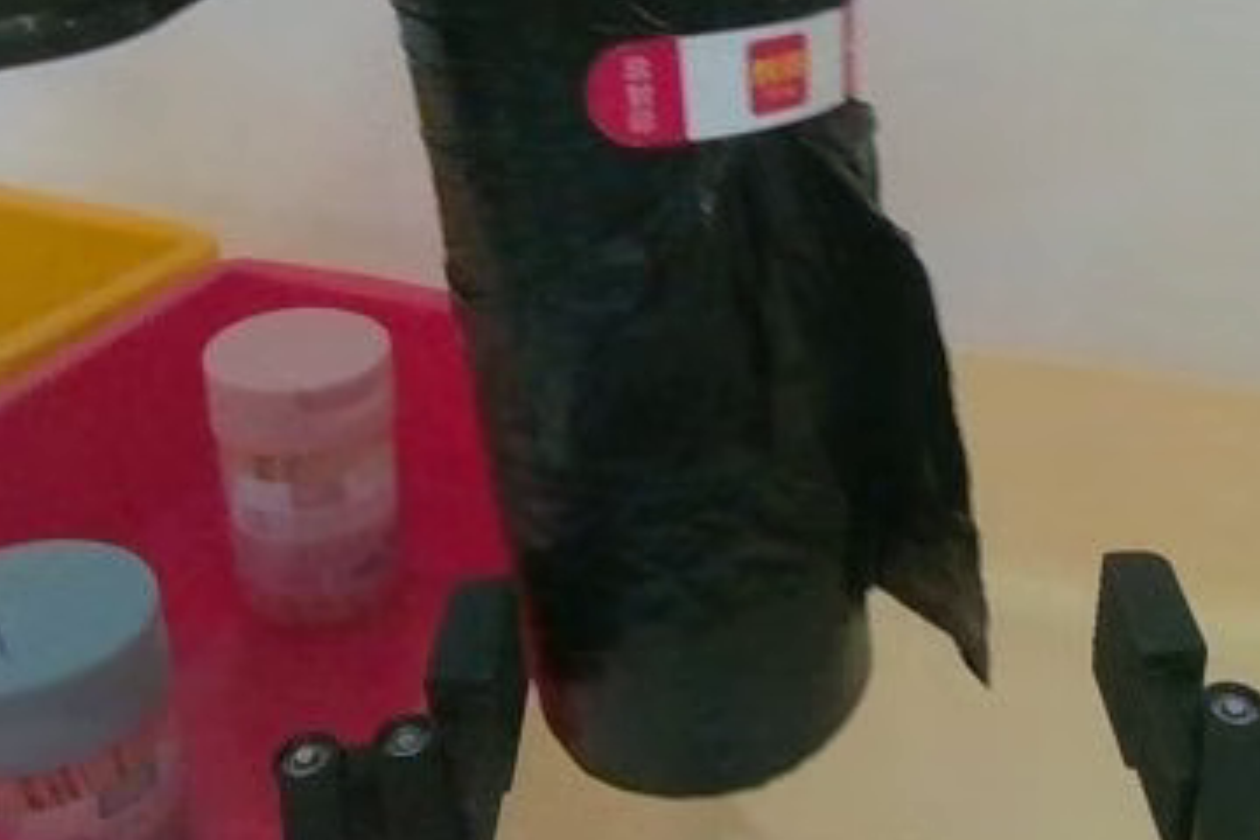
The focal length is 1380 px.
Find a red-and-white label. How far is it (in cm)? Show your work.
Pixel: (673, 89)
Opposite edges: (715, 31), (731, 135)
Size in pixels = sqrt((731 - 715)^2 + (135 - 31)^2) = 105 px
Physical size: about 1.0 cm
Distance from the camera = focal length * physical size / size in pixels = 1380 * 1.0 / 105 = 13.1 cm
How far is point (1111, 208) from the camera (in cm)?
44.2
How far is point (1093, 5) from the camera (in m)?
0.418
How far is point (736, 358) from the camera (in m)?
0.148
